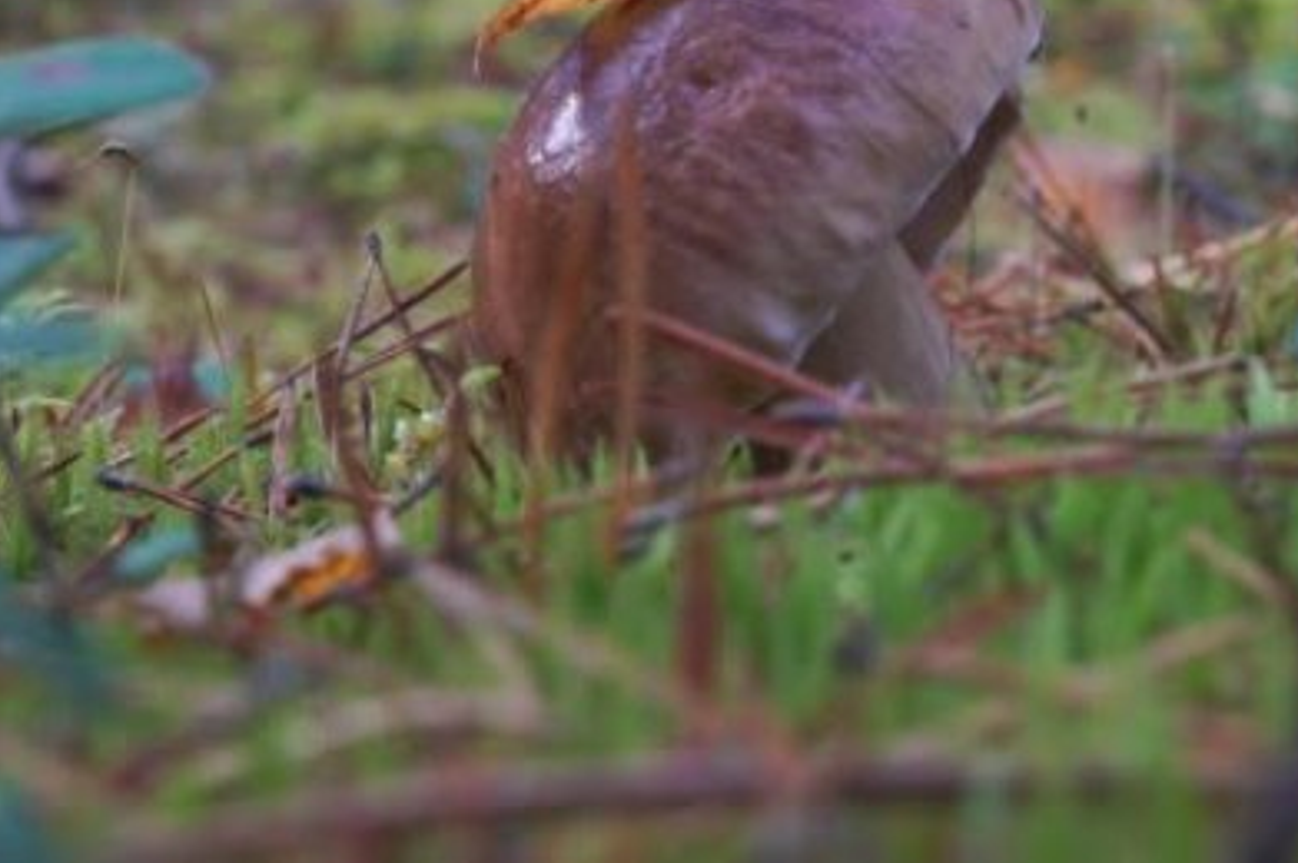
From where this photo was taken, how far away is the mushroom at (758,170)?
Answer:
The mushroom at (758,170) has a depth from the camera of 44.2 cm.
